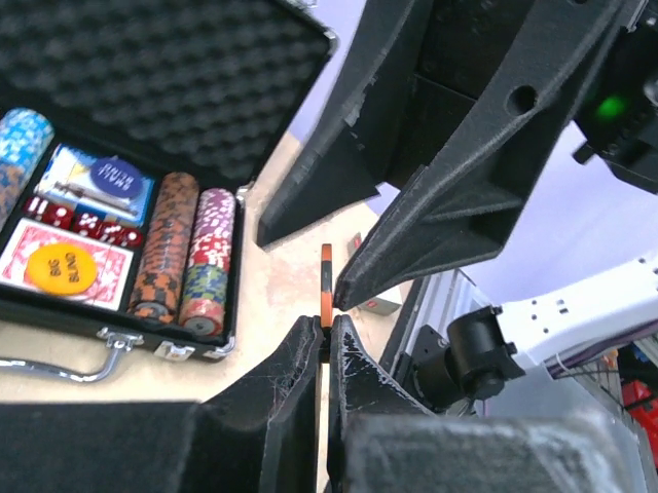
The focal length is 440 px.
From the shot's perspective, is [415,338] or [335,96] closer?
[335,96]

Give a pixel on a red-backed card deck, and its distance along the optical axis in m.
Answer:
(17, 270), 0.350 m

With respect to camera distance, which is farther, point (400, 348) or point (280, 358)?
point (400, 348)

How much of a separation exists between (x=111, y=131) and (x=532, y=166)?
0.439 metres

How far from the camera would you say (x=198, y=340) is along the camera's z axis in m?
0.395

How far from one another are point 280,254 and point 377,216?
25.0 centimetres

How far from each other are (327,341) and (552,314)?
0.400 meters

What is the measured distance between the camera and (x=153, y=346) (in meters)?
0.389

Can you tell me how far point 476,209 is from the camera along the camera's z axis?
148 millimetres

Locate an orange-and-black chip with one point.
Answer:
(325,283)

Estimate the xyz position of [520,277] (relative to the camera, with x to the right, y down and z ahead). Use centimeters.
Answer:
(33.9, 5.5, 76.1)

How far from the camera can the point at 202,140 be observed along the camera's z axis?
49.6 cm

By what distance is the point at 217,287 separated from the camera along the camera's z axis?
426mm

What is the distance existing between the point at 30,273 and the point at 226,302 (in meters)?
0.164

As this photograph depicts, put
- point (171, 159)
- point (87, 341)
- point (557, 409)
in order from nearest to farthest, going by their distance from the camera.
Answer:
point (87, 341) → point (171, 159) → point (557, 409)

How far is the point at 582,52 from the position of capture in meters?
0.120

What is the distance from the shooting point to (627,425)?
2.779 ft

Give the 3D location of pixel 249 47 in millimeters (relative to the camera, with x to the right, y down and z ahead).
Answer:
(-78, -196, 441)

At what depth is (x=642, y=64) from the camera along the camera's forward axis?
5.96 inches
